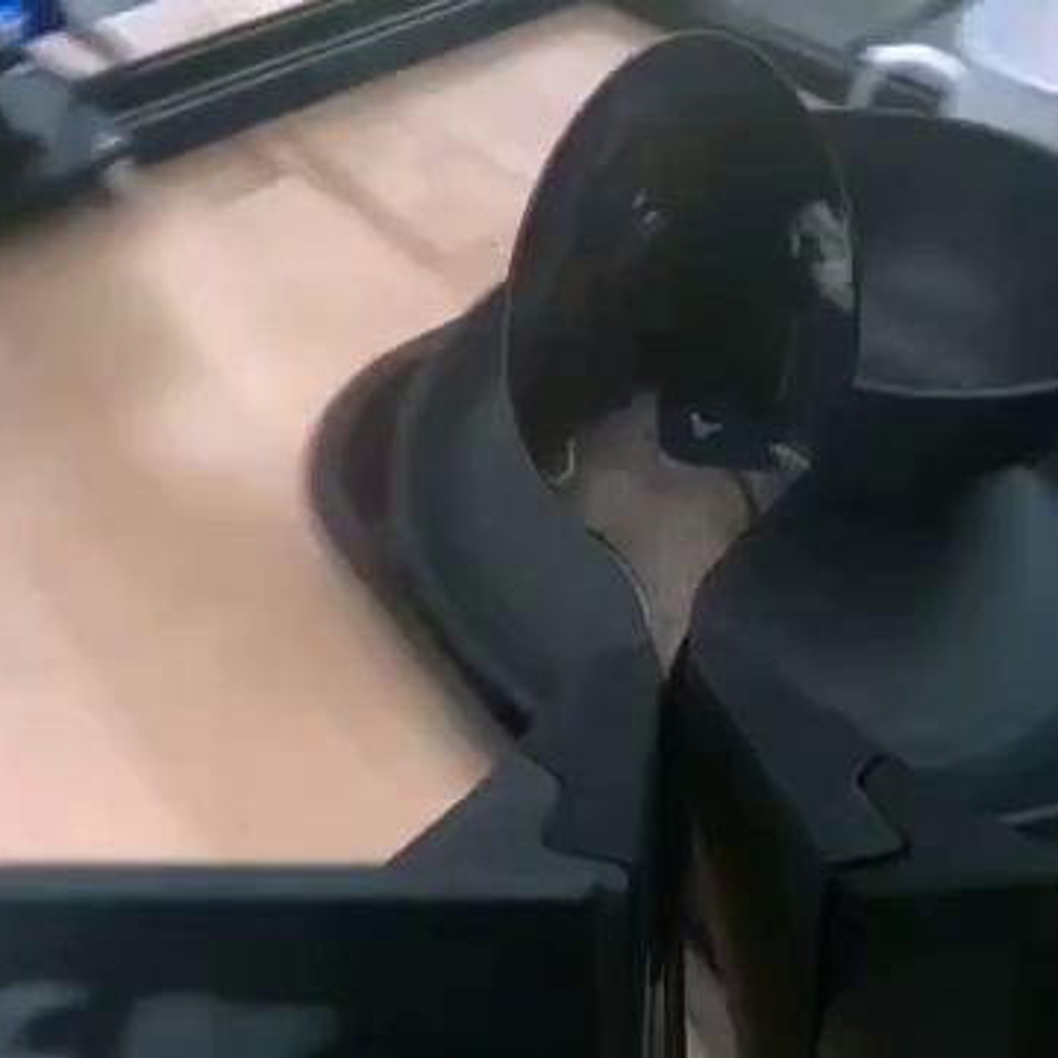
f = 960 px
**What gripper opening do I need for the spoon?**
Approx. 3.9 cm

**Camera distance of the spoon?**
Approx. 10.8 cm

